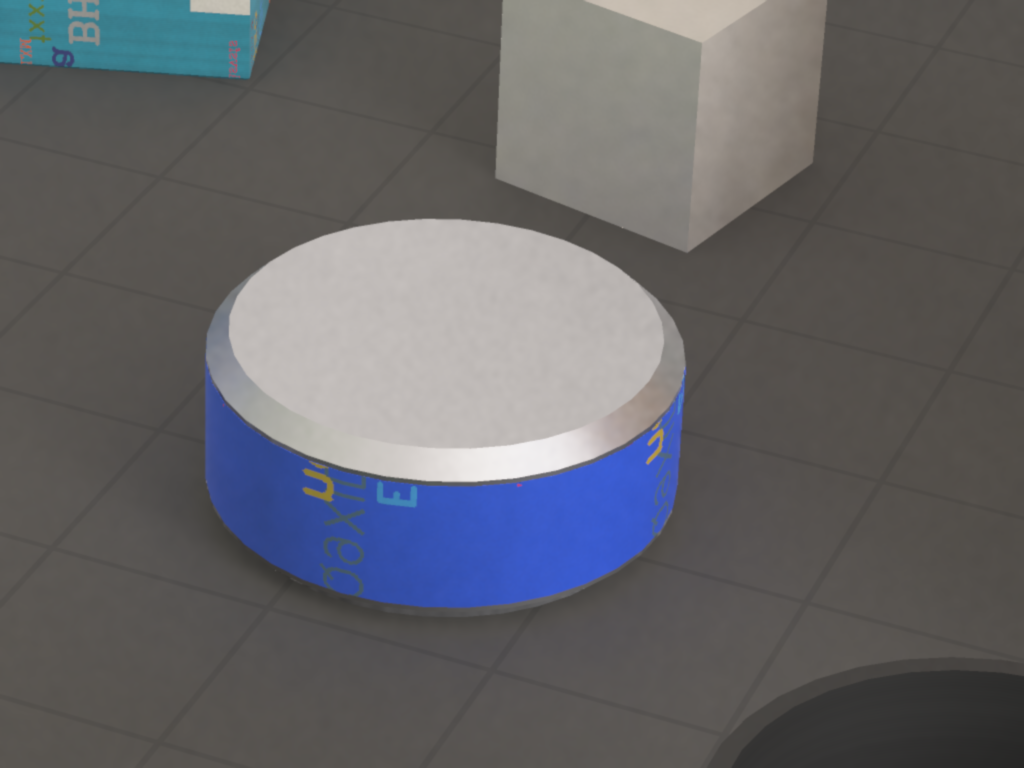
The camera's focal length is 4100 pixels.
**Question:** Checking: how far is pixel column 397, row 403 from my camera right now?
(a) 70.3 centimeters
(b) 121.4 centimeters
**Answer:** (a)

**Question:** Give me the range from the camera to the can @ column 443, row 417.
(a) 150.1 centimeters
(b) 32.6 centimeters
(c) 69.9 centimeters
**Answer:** (c)

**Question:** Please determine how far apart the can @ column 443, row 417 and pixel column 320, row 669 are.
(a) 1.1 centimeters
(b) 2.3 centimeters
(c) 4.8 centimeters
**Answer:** (c)

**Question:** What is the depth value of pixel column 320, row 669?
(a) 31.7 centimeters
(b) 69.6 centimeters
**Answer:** (b)

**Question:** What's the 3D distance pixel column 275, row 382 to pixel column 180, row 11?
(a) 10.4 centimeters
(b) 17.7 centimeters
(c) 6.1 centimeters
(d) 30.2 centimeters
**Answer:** (b)

